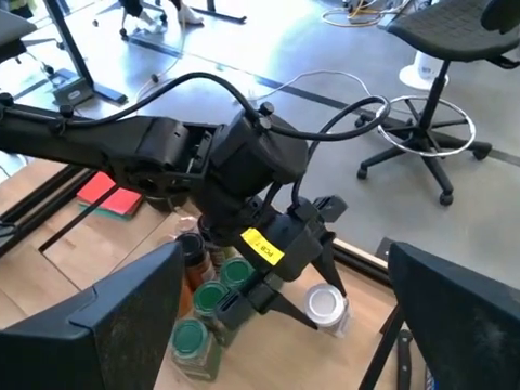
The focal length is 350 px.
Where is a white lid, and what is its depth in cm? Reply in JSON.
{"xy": [326, 304], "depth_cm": 39.1}
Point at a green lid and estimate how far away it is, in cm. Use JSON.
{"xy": [189, 339], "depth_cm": 39.0}
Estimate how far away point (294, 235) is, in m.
0.339
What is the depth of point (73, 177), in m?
0.777
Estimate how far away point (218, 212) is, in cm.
34.9
